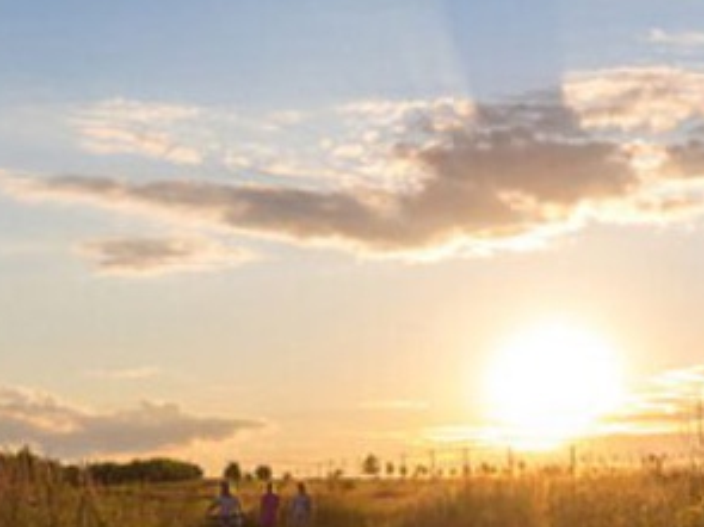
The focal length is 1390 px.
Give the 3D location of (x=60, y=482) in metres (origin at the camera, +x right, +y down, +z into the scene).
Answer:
(-4.29, 3.31, 21.54)

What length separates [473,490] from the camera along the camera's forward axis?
3457 cm

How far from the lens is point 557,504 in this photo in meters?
28.6

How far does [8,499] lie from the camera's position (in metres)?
18.2

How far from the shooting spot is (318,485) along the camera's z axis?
220ft

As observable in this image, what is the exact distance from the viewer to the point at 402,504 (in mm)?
41821

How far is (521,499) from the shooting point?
1241 inches

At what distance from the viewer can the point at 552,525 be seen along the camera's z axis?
89.0 feet

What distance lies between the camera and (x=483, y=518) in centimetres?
3180

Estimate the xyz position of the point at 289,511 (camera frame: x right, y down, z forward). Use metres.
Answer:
(-1.93, 7.86, 44.34)

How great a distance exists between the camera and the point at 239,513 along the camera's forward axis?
2940 centimetres
